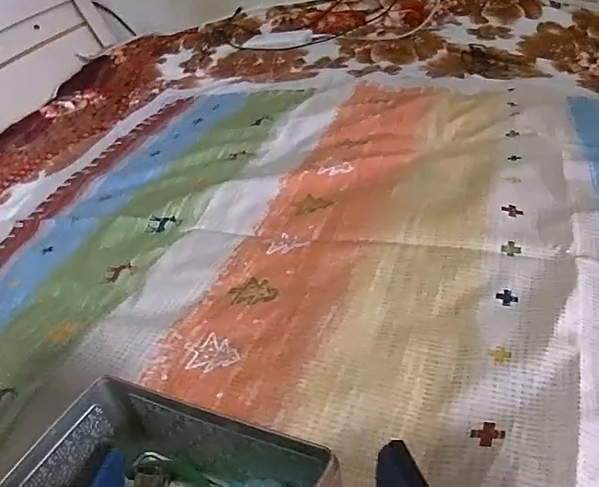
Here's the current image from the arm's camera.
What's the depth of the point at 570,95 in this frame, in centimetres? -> 63.7 cm.
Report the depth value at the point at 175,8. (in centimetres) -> 120.5 cm.
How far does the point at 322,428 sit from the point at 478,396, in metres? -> 0.094 m.
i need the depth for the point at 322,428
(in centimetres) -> 27.3 cm.
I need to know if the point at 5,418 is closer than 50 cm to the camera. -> Yes.
